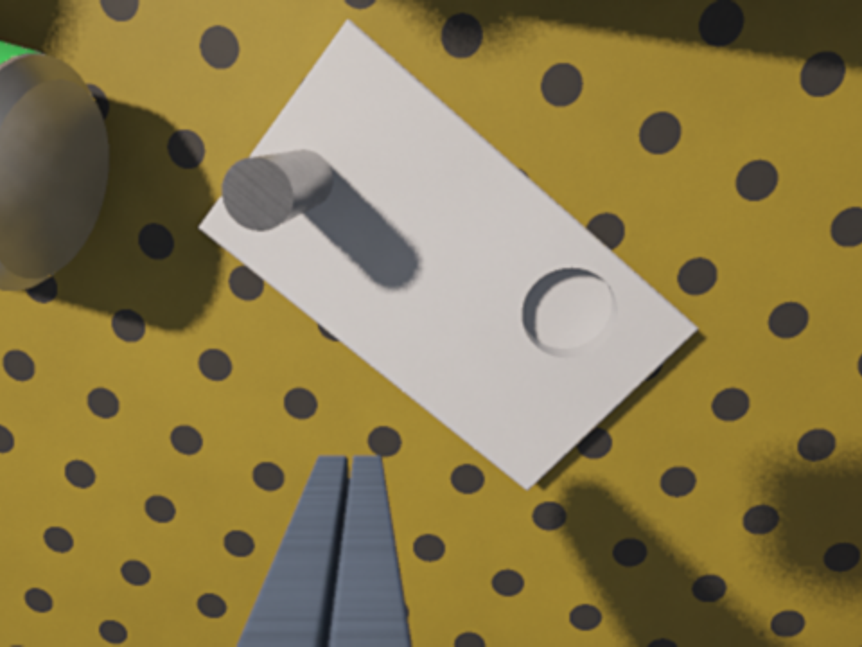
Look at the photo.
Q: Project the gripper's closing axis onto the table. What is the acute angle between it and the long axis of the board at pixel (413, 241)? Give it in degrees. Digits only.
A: 40
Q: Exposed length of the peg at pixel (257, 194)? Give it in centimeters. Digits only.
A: 3.7
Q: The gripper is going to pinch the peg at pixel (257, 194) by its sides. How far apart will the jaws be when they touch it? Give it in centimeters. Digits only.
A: 1.4
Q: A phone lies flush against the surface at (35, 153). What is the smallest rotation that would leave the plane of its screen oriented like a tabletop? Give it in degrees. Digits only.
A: 90
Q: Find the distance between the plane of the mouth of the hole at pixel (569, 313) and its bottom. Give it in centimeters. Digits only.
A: 0.7
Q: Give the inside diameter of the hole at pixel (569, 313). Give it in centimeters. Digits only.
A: 2.4
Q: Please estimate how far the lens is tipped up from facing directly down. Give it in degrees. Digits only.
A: 17
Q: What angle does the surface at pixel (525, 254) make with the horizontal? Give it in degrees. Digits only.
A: 0
